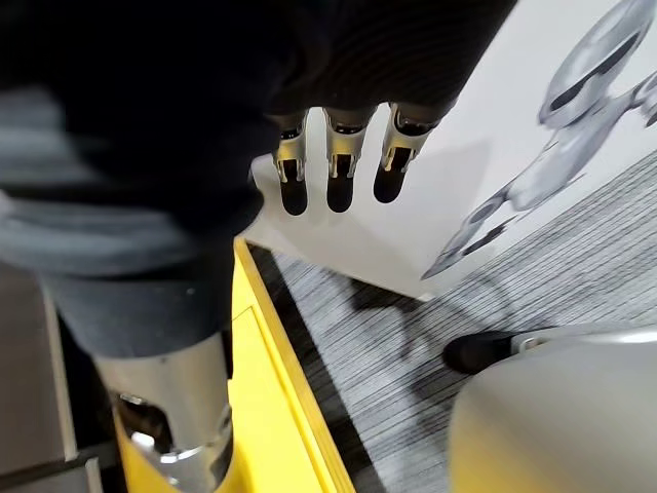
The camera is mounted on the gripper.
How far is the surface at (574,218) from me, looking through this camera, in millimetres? about 477 mm
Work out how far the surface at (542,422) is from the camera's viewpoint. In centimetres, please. about 10.9 cm
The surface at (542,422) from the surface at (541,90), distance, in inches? about 7.8 in
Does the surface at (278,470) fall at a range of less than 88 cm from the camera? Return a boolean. true
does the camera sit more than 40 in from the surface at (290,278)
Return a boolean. false
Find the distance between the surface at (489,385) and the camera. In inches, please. about 5.5 in
